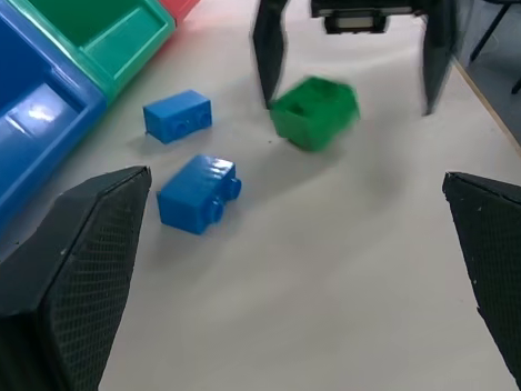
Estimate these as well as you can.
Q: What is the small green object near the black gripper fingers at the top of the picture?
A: It is a green toy building block.
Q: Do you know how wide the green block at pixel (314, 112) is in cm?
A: 4.5
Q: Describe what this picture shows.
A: Blue and green toy blocks lie on a white table beside colored plastic bins, with black gripper fingers in view at the top and sides.
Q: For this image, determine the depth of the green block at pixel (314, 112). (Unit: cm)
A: 22.0
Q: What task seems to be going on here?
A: Sorting toy blocks into colored bins.
